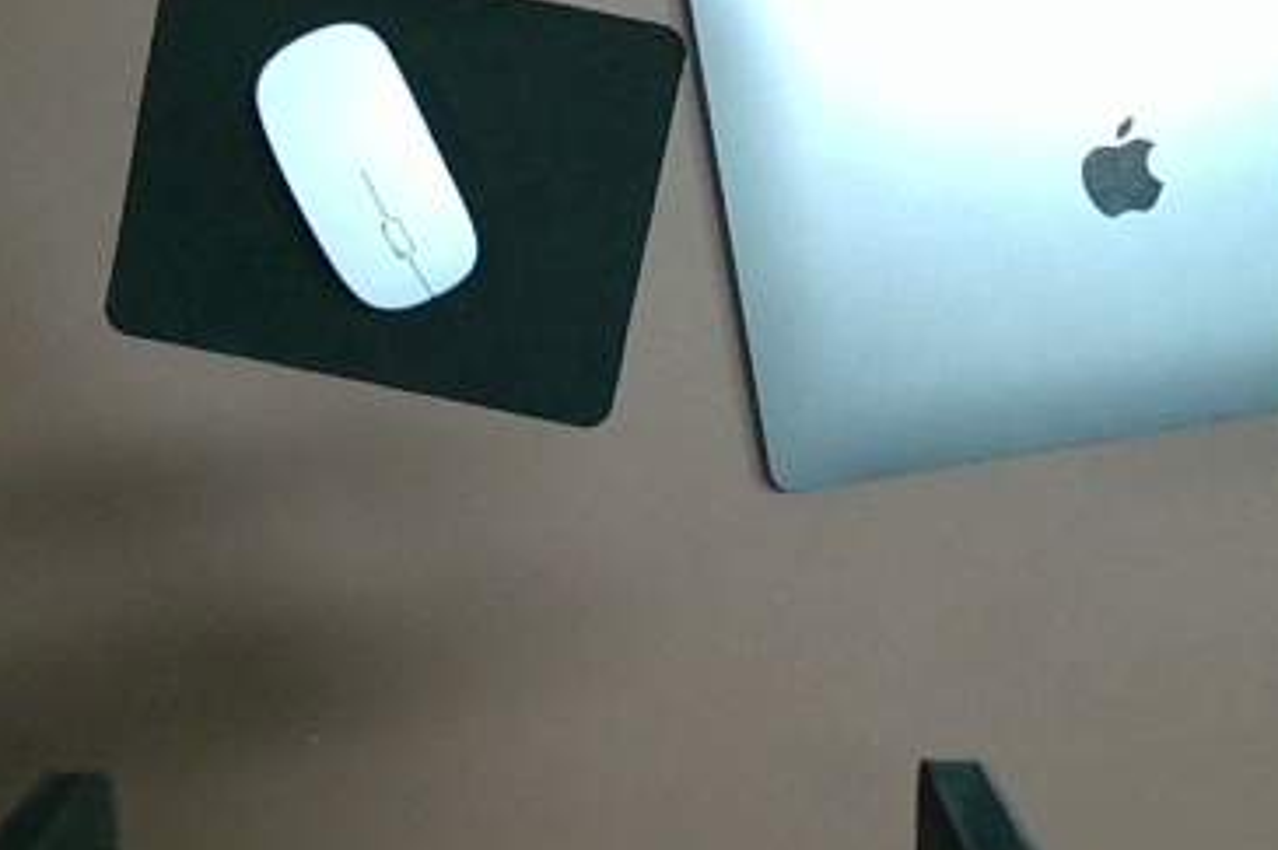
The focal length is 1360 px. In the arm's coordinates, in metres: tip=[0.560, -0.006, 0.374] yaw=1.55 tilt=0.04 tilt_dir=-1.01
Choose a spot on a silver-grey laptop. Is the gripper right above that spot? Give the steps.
Silver-grey laptop: pixel (1146, 155)
Going straight down, the gripper lands at: (615, 337)
Gap right in the image ≈ 0.207 m
Gap up in the image ≈ 0.067 m
Image right, in the arm's axes = (cos(yaw), sin(yaw)) = (cos(1.55), sin(1.55)) = (0.021, 1.000)
Image up, in the arm's axes = (-sin(yaw), cos(yaw)) = (-1.000, 0.021)
Move = gap right · image right + gap up · image up = 0.207 · (0.021, 1.000) + 0.067 · (-1.000, 0.021) = (-0.063, 0.208) m
Target = tip + move = (0.560, -0.006) + (-0.063, 0.208) = (0.497, 0.202) m
Distance to move = √((-0.063)² + 0.208²) = 0.217 m
Lined up (within 0.02 m)? 0.217 ≥ 0.02, so no
